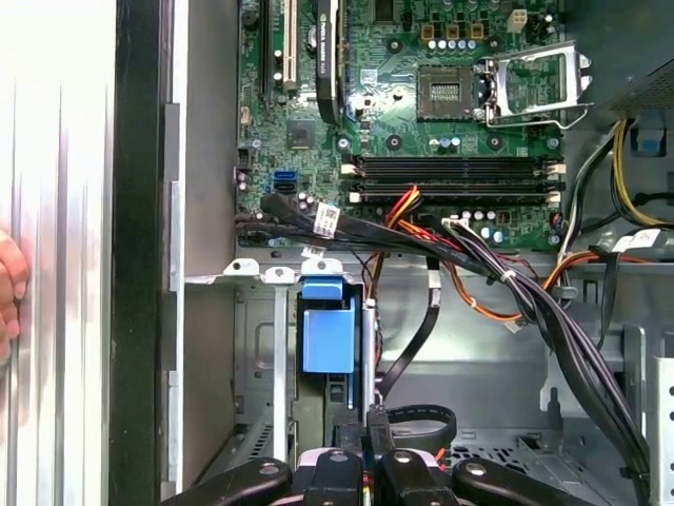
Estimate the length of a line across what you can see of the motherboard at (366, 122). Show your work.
Real size ≈ 23.6 cm
Opposite edges: (239, 120), (556, 125)
Size in pixels = √((556 − 239)² + (125 − 120)²) = 317 px
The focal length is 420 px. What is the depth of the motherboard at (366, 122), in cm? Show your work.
Distance = focal length × real size ÷ size in pixels = 420 × 23.6 ÷ 317 = 31.3 cm
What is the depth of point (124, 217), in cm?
16.3
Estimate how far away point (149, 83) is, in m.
0.163
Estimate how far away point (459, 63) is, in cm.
31.3
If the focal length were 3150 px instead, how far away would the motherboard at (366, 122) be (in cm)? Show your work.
Distance = focal length × real size ÷ size in pixels = 3150 × 23.6 ÷ 317 = 234.5 cm
